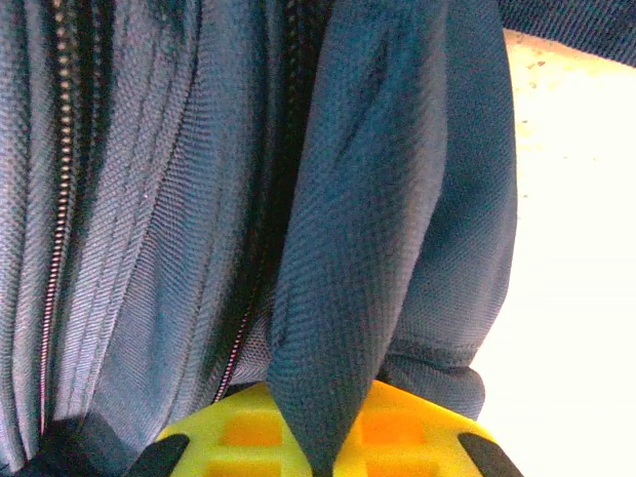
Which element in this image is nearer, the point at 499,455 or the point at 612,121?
the point at 499,455

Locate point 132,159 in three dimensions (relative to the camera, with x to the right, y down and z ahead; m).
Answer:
(-0.042, -0.018, 0.092)

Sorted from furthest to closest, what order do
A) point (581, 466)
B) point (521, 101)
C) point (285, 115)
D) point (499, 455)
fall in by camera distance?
point (581, 466), point (521, 101), point (285, 115), point (499, 455)

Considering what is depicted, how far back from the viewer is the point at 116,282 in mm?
107

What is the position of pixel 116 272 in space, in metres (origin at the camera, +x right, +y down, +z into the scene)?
(-0.053, 0.009, 0.105)

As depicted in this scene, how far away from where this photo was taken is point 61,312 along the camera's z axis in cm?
11.0

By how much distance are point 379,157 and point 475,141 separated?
0.144ft

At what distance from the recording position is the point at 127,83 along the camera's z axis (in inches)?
3.29

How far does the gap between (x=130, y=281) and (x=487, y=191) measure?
0.314ft

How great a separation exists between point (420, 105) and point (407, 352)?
6.8 centimetres

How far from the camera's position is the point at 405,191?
0.220ft

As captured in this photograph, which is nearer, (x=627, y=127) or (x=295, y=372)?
(x=295, y=372)

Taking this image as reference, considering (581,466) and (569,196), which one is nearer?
(569,196)

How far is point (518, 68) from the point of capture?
0.358 feet

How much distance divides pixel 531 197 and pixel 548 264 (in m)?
0.021

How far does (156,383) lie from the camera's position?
0.356 feet

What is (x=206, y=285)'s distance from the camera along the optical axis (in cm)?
9.1

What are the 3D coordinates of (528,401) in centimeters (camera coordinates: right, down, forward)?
(7.2, 5.5, 13.5)

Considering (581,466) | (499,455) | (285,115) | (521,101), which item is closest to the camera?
(499,455)

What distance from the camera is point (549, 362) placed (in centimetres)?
12.8

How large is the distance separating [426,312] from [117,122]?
87 millimetres

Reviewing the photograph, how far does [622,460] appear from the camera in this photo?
0.417ft

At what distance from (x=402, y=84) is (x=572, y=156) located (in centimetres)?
7.1
